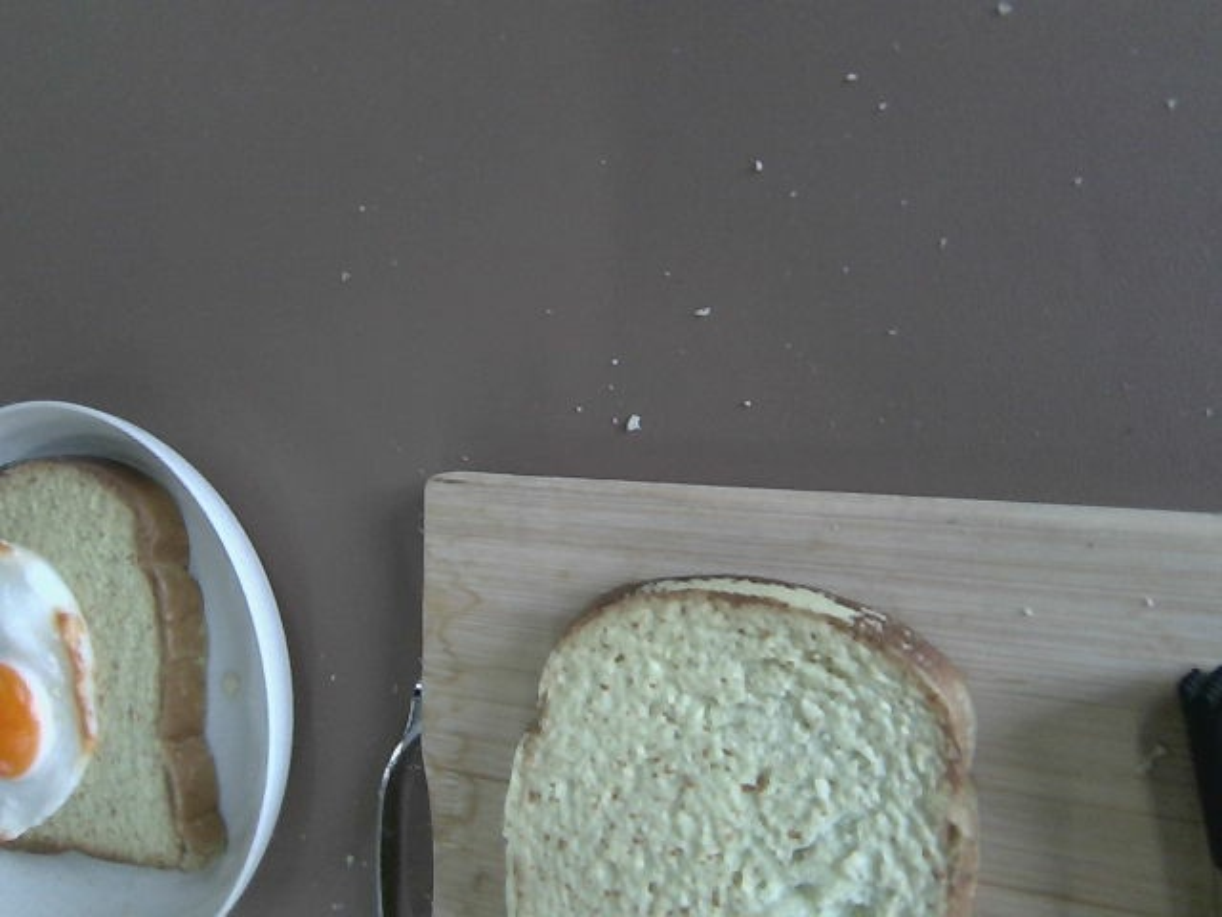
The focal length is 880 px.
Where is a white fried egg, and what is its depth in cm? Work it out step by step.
Position in the image: (48, 715)
Opposite edges: (48, 564), (48, 816)
Apparent size = 816 − 564 = 252 px
Actual size ≈ 8.9 cm
Distance = focal length × actual size / apparent size = 880 × 8.9 / 252 = 31.1 cm
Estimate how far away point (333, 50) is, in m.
0.28
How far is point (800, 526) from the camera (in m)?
0.22
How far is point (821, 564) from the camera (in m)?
0.22
